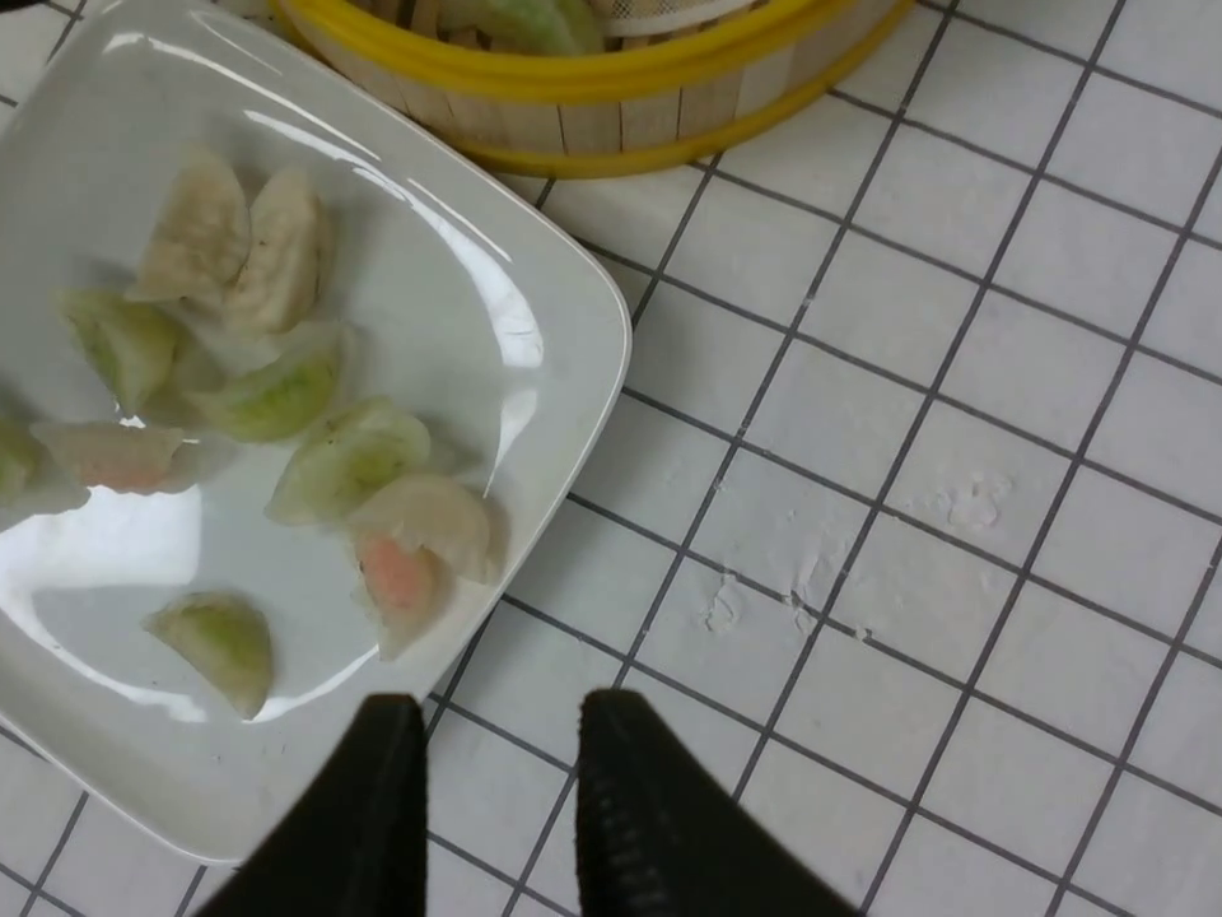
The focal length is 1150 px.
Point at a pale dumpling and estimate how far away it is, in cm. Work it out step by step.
Location: (194, 259)
Opposite edges: (176, 298), (232, 170)
Size in pixels = sqrt((232 - 176)**2 + (298 - 170)**2) = 140 px
Actual size ~ 5.1 cm
Distance = focal length * actual size / size in pixels = 1150 * 5.1 / 140 = 41.9 cm
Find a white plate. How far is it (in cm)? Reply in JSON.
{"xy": [481, 307], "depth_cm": 39.4}
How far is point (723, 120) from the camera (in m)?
0.369
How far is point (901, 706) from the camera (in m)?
0.363
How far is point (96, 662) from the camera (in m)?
0.399
